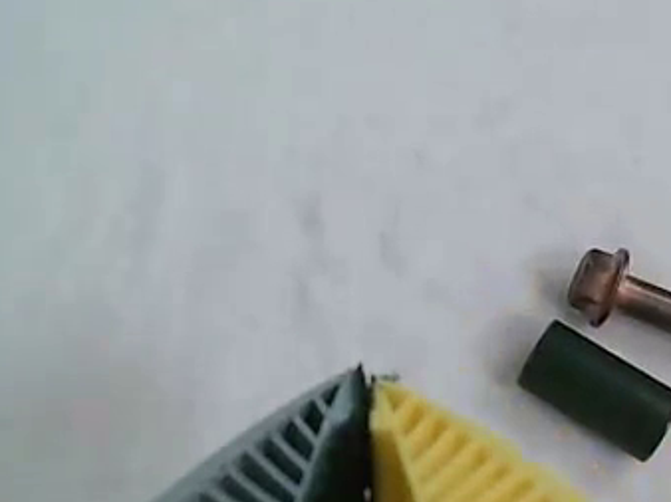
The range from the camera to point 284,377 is 8.7 in.
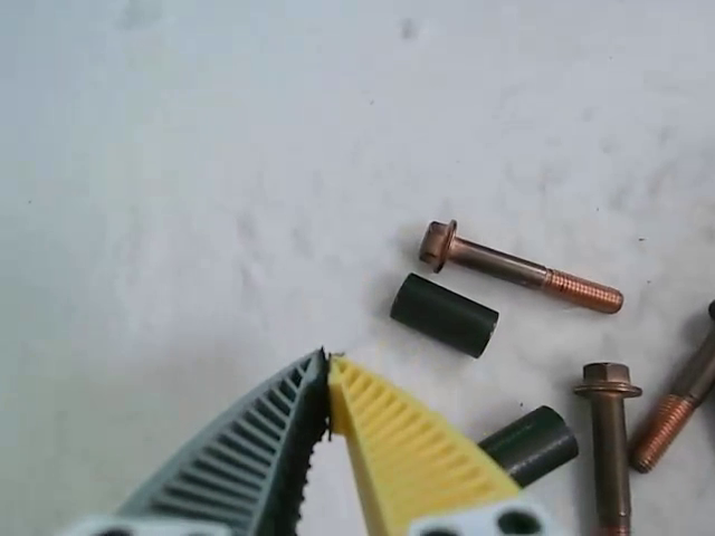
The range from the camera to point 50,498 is 6.4 in.
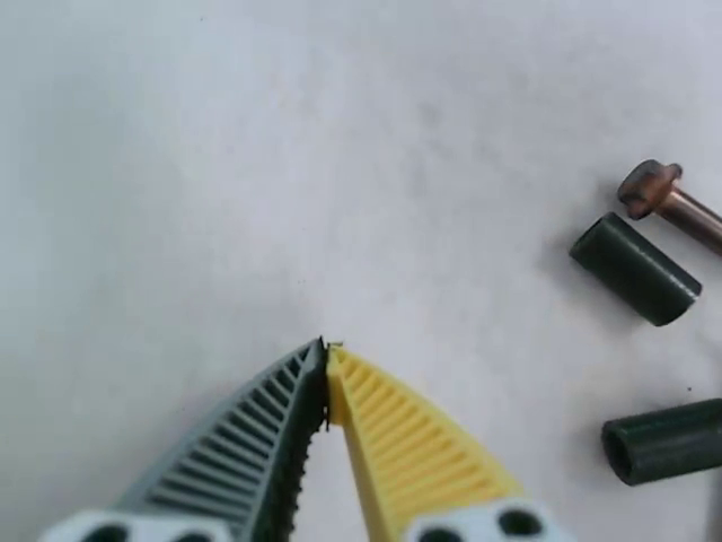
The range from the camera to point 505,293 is 6.7 in.
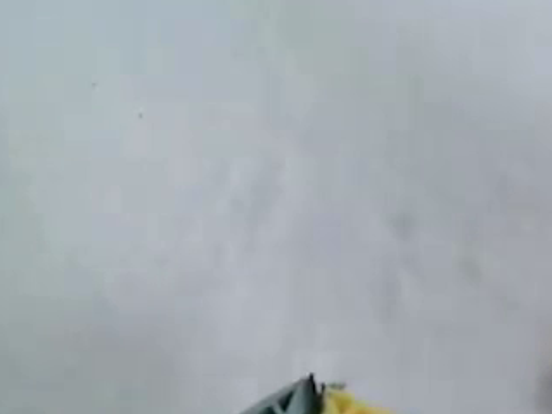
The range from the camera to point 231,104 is 10.2 in.
